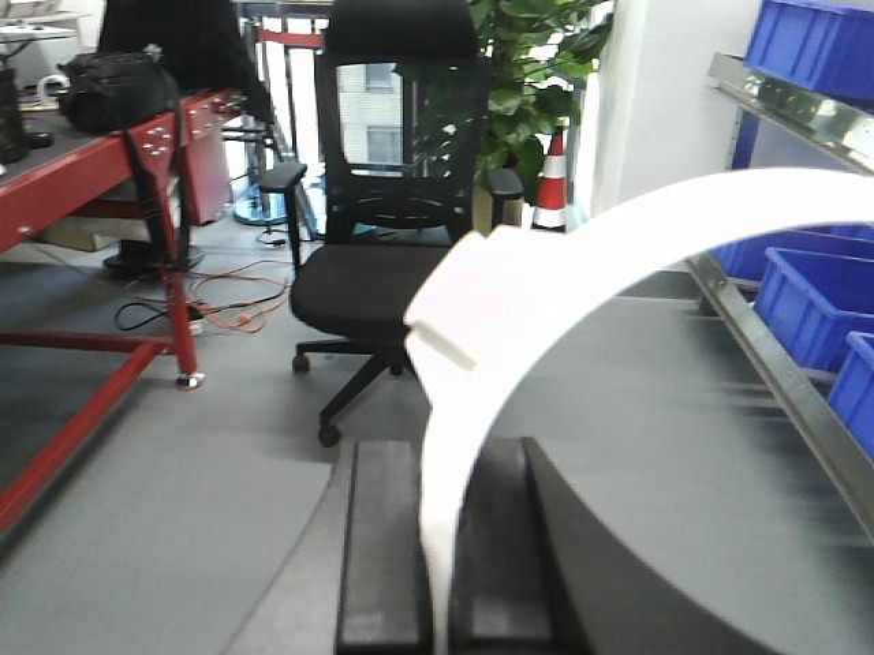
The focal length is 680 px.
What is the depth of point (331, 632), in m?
0.07
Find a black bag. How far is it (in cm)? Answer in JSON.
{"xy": [119, 89], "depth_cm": 153.7}
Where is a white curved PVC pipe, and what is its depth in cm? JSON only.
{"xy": [508, 292], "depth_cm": 9.8}
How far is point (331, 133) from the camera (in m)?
1.83
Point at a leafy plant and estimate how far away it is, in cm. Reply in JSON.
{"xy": [541, 44], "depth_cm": 245.1}
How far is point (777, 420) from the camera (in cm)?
182.2
